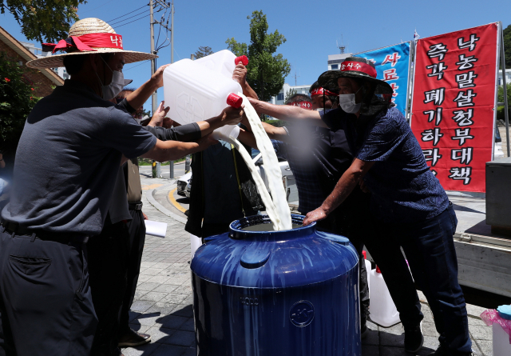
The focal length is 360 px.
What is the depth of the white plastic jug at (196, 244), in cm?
318.8
